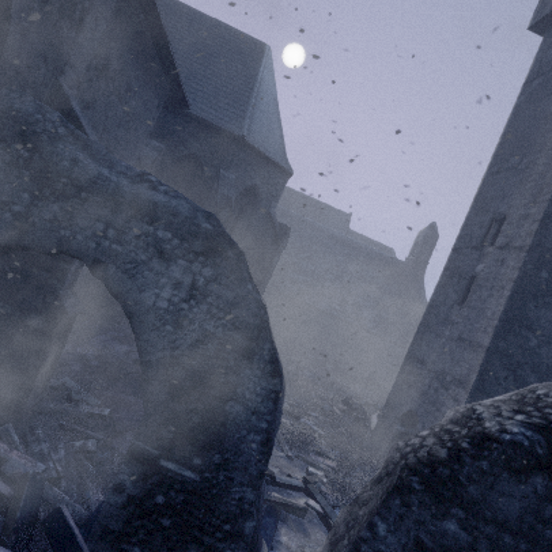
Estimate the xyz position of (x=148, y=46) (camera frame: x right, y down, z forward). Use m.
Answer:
(-2.82, -5.07, 9.30)

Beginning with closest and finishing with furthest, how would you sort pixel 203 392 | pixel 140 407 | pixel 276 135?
pixel 203 392 → pixel 140 407 → pixel 276 135

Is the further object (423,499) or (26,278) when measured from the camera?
(26,278)

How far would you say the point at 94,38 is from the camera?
6.20 m

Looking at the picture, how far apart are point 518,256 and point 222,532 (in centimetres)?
871

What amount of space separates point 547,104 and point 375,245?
37.9 m

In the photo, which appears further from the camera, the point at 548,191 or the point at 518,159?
the point at 518,159

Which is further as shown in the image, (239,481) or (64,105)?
(64,105)

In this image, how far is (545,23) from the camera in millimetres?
13052

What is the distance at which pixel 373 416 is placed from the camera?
15900 millimetres

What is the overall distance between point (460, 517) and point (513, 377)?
743 cm

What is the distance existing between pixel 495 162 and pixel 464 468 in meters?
11.6

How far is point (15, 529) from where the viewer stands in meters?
4.16

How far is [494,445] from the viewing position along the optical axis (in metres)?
3.49

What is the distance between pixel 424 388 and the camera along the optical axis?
1142cm

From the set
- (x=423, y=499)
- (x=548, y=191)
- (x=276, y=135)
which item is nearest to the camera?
(x=423, y=499)

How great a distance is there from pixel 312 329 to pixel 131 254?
26113 mm

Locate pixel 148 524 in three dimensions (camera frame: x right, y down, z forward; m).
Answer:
(-1.29, 2.50, 4.43)

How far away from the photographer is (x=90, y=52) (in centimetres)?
626

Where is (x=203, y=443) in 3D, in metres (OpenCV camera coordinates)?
(-0.74, 1.69, 4.42)

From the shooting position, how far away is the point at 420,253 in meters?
36.4

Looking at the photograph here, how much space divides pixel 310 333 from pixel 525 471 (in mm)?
26669

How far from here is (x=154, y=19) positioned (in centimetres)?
806
